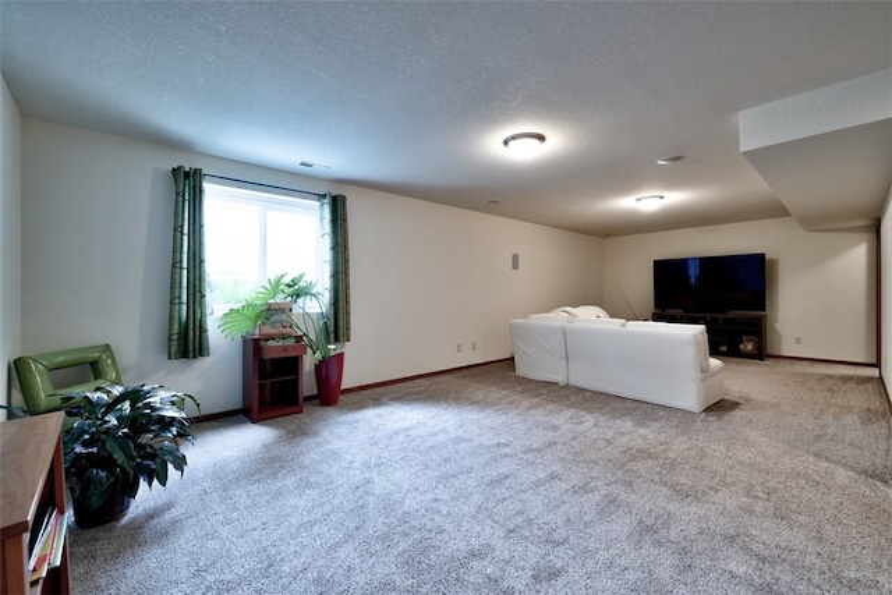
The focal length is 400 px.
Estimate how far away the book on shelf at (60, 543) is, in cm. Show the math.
Edges: (65, 512), (53, 568)
Actual span ≈ 17.6 cm
Span in the image = sqrt((65 - 53)^2 + (568 - 512)^2) = 57 px
Distance from the camera = focal length * actual span / span in the image = 400 * 17.6 / 57 = 123.5 cm
